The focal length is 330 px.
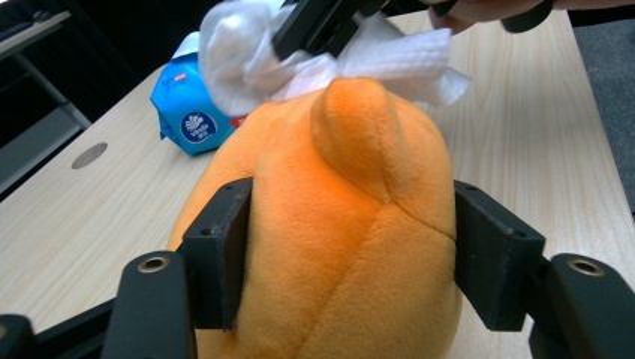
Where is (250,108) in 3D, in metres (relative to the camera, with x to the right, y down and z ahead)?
(-0.028, -0.030, 0.134)

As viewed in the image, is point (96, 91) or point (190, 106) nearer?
point (190, 106)

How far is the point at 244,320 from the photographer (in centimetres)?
7.2

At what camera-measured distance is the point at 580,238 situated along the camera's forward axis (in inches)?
6.11

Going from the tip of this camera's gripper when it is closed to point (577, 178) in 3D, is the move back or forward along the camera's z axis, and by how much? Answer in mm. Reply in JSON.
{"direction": "forward", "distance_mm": 64}

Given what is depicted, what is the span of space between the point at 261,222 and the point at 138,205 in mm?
266

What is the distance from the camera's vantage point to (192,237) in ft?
0.22

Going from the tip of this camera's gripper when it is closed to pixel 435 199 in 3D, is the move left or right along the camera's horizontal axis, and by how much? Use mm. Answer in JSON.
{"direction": "right", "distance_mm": 18}

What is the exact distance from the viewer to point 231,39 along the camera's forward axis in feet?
0.38

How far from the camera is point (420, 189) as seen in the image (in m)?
0.07

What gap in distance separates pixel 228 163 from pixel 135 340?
0.202 ft

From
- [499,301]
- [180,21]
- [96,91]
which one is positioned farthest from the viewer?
[96,91]

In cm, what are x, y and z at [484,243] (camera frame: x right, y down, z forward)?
(3.7, 1.4, 7.3)

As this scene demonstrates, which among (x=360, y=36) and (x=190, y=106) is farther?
(x=190, y=106)

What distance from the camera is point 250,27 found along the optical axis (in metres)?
0.11

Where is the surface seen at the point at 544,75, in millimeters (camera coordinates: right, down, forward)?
(171, -79, 243)

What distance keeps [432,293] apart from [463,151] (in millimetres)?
166

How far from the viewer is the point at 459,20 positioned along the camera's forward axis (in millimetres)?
173

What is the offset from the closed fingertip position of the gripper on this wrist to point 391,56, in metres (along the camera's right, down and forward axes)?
(0.019, -0.055, 0.012)

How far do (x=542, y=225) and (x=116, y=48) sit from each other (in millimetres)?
1570

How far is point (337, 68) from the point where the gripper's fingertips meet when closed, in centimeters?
5.4

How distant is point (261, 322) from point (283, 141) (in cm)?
4.3

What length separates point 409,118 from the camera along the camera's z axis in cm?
8.3

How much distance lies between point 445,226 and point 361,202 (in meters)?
0.02

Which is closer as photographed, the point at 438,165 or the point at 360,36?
the point at 438,165

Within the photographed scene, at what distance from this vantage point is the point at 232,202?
0.08 m

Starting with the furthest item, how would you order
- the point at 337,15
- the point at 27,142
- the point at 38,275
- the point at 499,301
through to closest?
1. the point at 27,142
2. the point at 38,275
3. the point at 337,15
4. the point at 499,301
